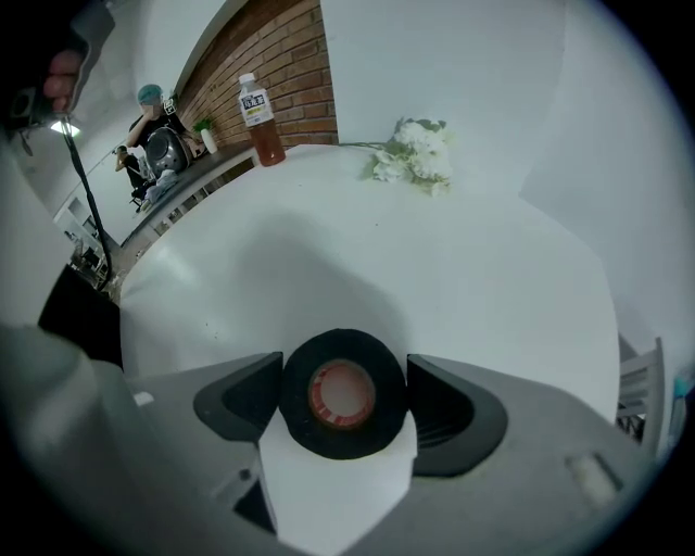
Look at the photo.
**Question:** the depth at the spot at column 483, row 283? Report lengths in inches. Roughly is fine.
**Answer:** 5 inches.

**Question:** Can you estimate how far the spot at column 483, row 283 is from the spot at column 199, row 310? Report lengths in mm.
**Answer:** 279 millimetres.

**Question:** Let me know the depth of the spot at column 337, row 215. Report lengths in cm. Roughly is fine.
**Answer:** 19 centimetres.

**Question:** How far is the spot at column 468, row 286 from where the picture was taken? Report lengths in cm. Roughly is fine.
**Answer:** 12 centimetres.

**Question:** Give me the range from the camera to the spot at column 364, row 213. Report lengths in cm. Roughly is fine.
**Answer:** 19 centimetres.

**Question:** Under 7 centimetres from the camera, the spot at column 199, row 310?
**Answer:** No.

